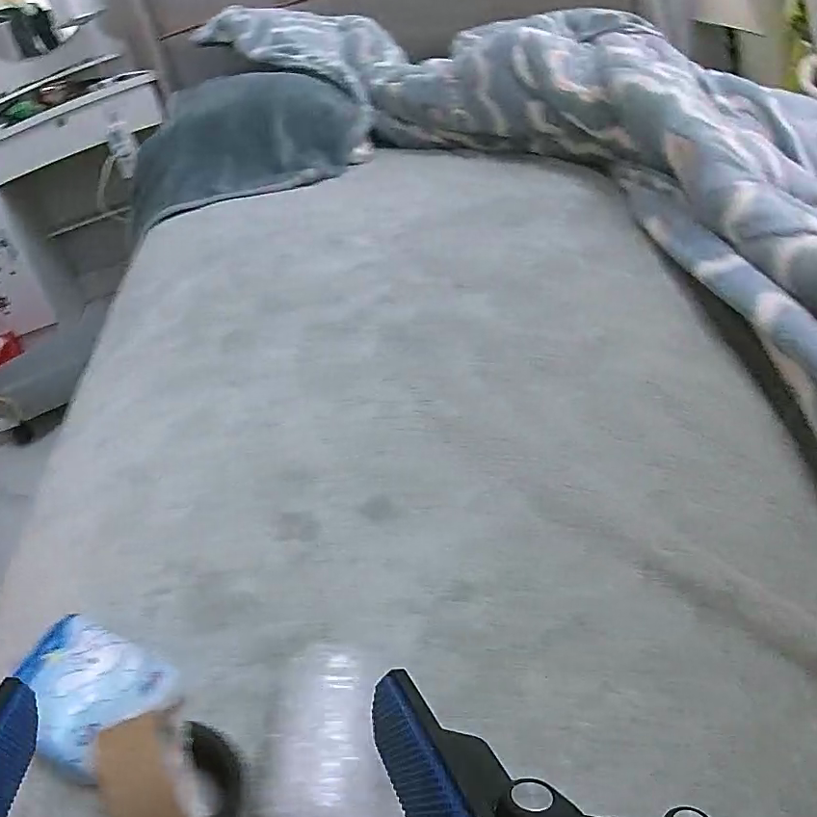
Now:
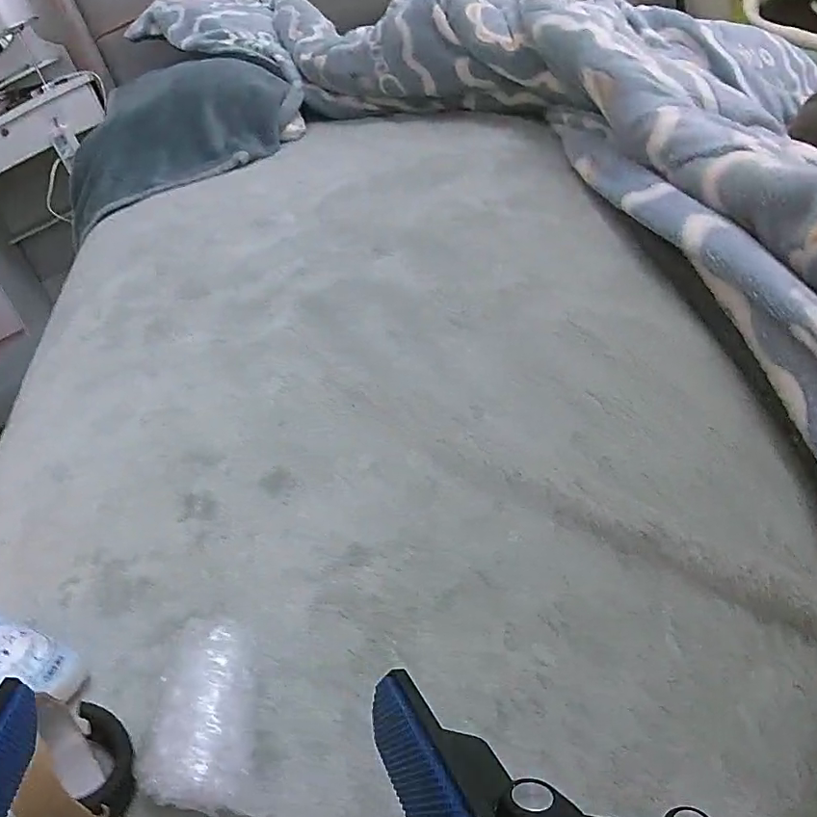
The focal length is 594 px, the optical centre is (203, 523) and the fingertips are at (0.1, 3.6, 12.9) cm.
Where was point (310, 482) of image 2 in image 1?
[412, 513]
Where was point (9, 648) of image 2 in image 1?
[96, 656]
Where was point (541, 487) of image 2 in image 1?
[630, 539]
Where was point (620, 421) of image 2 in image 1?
[696, 482]
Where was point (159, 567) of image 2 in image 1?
[258, 585]
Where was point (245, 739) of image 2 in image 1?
[370, 768]
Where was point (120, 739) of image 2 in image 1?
[228, 761]
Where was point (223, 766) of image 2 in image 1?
[352, 795]
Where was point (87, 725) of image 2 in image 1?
[190, 745]
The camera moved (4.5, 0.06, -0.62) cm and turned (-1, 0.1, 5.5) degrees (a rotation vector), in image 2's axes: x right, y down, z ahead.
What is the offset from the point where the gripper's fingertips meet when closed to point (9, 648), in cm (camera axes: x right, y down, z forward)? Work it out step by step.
In image 1: (96, 656)
Lens distortion: too large to triangulate
Depth ≈ 24.8 cm
Right of the camera ≈ -8.6 cm
Down from the camera ≈ 5.5 cm
From the fingertips = (right, down, depth) − fingertips = (-8.6, 5.5, 24.8) − (0.1, 3.6, 12.9) = (-8.7, 1.9, 11.9) cm
Between the fingers? no
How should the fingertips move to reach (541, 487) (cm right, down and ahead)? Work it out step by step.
In image 1: (630, 539)
Lens distortion: too large to triangulate
Depth ≈ 21.1 cm
Right of the camera ≈ 13.6 cm
Down from the camera ≈ -1.5 cm
From the fingertips = (right, down, depth) − fingertips = (13.6, -1.5, 21.1) − (0.1, 3.6, 12.9) = (13.5, -5.1, 8.2) cm
Between the fingers? no
